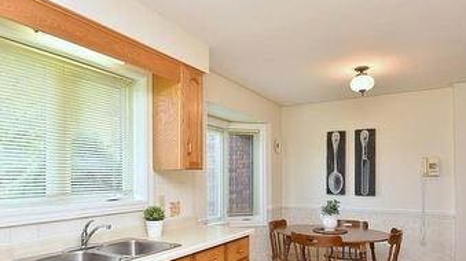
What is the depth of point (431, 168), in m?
3.981
